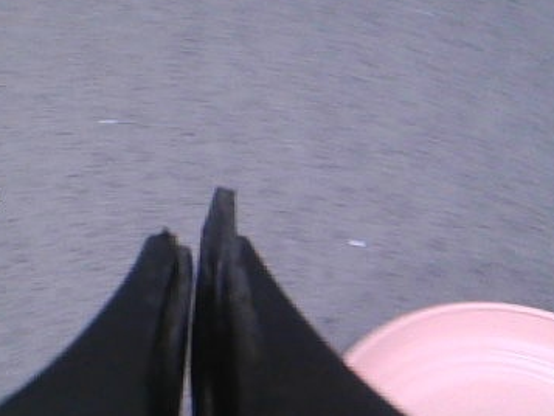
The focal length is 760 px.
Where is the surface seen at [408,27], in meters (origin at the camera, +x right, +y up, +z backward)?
(0.089, 0.121, -0.511)

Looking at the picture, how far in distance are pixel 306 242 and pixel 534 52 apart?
8.34 inches

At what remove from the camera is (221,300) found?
103 mm

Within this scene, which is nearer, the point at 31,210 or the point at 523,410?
the point at 523,410

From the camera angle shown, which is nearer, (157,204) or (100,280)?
(100,280)

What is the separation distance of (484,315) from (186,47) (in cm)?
24.6

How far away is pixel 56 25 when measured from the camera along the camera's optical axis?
0.493 m

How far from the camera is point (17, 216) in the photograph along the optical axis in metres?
0.414

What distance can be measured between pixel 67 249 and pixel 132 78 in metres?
0.125

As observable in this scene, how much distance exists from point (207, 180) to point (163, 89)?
7.5 centimetres

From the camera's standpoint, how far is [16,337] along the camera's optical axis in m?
0.378

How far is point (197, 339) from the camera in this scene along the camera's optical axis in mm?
118

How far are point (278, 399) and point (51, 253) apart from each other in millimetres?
350

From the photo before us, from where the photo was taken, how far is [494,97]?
48.2cm

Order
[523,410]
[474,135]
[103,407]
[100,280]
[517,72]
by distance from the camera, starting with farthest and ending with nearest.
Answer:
[517,72]
[474,135]
[100,280]
[523,410]
[103,407]

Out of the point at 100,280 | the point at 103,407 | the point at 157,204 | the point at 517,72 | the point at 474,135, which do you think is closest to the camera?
the point at 103,407

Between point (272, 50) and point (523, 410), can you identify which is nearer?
point (523, 410)

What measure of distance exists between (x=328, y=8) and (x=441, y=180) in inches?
5.98

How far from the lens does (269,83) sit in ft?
1.565

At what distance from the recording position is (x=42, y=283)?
39.5 cm

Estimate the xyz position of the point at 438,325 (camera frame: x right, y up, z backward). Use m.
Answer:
(0.074, -0.054, -0.375)

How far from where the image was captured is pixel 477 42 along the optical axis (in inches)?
19.95

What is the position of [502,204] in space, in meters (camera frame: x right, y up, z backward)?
(0.124, 0.003, -0.439)
